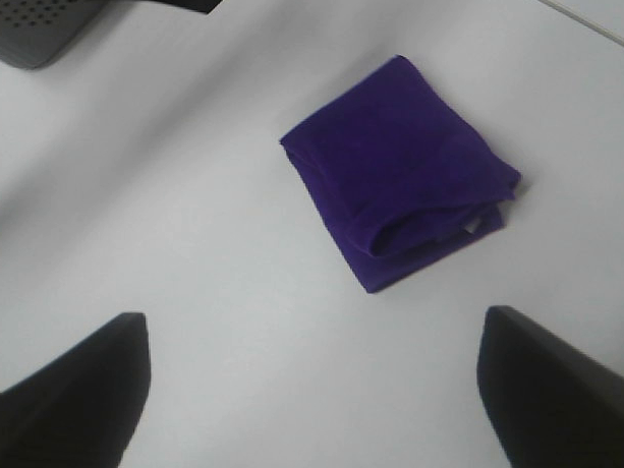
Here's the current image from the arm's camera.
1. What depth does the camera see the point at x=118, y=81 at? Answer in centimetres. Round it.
51 centimetres
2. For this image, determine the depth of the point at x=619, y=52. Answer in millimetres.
371 millimetres
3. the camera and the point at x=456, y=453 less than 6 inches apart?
no
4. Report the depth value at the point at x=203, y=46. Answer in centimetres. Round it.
48 centimetres
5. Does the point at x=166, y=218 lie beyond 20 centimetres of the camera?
yes
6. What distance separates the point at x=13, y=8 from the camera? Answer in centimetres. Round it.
49 centimetres
